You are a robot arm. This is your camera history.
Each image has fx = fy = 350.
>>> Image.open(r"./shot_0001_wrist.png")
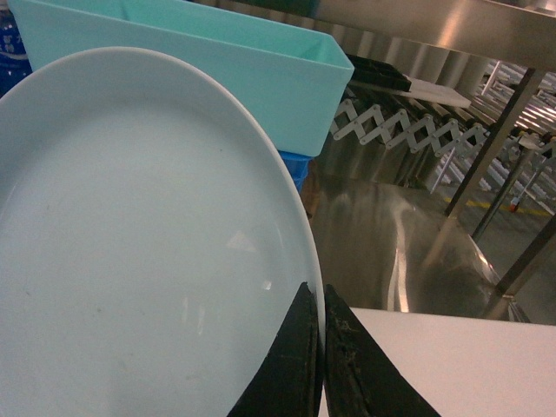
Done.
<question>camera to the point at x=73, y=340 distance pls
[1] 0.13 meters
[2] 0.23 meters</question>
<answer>[1] 0.13 meters</answer>
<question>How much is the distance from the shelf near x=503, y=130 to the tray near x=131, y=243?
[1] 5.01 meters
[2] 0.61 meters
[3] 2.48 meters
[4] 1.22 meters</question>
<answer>[4] 1.22 meters</answer>
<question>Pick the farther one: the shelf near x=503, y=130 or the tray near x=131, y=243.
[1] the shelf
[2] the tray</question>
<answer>[1] the shelf</answer>
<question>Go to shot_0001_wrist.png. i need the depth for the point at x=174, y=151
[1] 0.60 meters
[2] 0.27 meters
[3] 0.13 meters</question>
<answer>[3] 0.13 meters</answer>
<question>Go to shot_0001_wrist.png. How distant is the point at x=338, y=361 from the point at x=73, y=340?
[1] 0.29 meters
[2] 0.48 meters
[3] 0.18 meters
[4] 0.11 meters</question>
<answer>[4] 0.11 meters</answer>
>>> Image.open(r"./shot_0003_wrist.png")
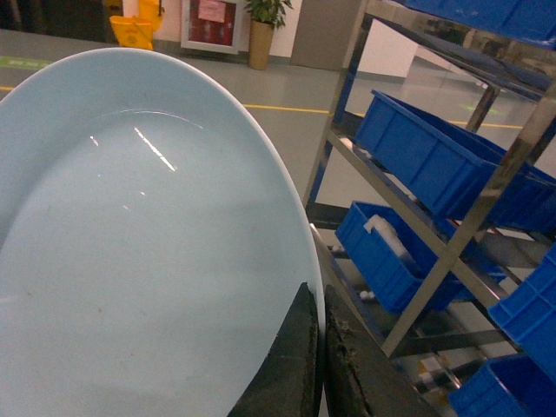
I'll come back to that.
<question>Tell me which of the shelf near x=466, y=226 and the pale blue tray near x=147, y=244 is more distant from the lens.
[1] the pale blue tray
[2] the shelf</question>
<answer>[2] the shelf</answer>
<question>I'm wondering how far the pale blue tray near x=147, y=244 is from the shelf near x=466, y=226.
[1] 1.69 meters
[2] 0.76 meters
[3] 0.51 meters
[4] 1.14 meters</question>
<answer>[2] 0.76 meters</answer>
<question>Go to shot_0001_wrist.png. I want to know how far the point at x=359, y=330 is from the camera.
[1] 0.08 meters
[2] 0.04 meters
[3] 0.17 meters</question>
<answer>[1] 0.08 meters</answer>
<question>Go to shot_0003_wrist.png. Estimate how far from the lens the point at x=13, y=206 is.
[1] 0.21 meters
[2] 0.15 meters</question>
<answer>[2] 0.15 meters</answer>
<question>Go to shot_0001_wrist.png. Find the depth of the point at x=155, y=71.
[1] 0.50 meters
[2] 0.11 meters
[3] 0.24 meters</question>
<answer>[2] 0.11 meters</answer>
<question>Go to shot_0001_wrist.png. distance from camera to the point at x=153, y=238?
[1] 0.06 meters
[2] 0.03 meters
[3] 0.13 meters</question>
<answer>[3] 0.13 meters</answer>
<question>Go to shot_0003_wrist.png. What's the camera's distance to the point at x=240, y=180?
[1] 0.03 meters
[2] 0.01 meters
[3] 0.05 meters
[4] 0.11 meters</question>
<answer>[4] 0.11 meters</answer>
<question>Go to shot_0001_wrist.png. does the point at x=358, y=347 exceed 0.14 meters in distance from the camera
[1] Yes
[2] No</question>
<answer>[2] No</answer>
